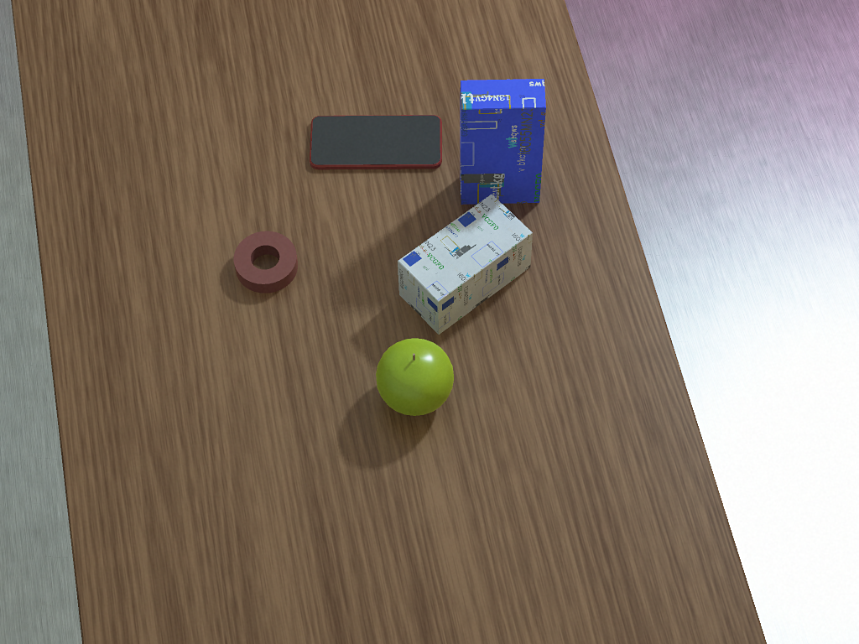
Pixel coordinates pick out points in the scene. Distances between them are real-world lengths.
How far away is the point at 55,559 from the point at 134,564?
2.802 ft

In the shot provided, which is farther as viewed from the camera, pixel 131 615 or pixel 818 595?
pixel 818 595

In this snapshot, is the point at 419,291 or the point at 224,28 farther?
the point at 224,28

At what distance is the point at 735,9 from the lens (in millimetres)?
3148

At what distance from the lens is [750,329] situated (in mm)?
2819

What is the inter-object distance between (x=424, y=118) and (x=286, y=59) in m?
0.191

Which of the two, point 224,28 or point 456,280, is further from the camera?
point 224,28

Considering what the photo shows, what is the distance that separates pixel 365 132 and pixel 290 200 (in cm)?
12.2

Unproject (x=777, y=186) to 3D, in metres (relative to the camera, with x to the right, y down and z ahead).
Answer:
(0.569, -0.222, 2.956)

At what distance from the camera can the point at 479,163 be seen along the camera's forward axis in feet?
6.482

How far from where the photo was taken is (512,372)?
1934 millimetres

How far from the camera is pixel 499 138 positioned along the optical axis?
193.8 cm

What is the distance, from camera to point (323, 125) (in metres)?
2.094

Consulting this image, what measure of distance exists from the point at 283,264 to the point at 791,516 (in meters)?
1.026

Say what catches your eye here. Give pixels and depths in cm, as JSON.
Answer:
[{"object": "box", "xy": [465, 263], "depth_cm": 192.1}, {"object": "phone", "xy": [376, 142], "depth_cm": 208.1}]

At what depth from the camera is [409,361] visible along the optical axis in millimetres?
1856

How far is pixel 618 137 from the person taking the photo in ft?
9.878

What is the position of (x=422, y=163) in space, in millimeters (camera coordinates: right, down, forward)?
(-8, -182, 2065)
